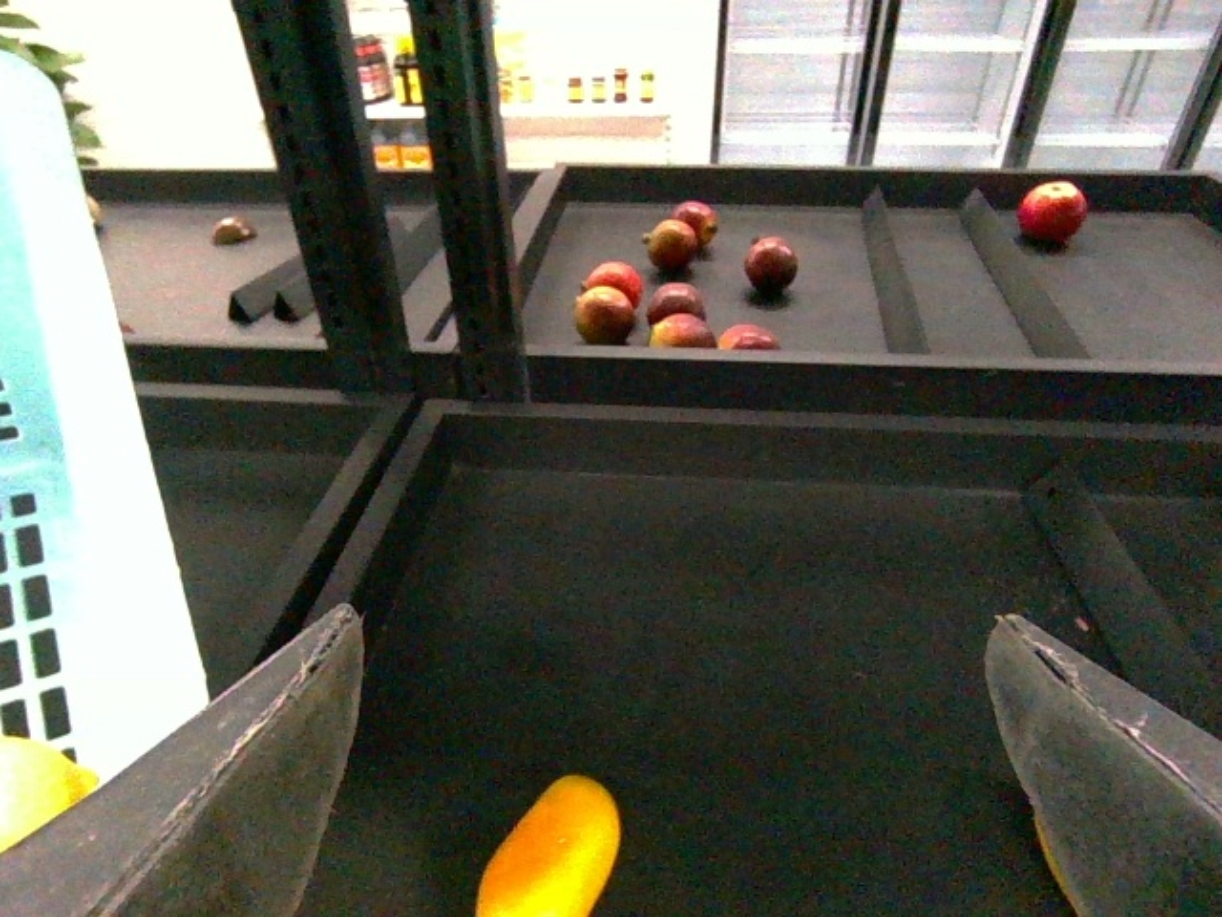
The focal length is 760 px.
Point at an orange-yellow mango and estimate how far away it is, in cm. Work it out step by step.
Position in the image: (552, 849)
Opposite edges: (509, 834), (606, 883)
Span in pixels = sqrt((606 - 509)^2 + (883 - 834)^2) = 109 px
True span: about 6.5 cm
Distance from the camera = focal length * true span / span in pixels = 760 * 6.5 / 109 = 45.3 cm
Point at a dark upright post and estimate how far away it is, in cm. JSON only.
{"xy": [463, 190], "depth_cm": 70.3}
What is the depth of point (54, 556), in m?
0.349
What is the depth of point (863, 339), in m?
1.030
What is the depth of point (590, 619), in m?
0.655
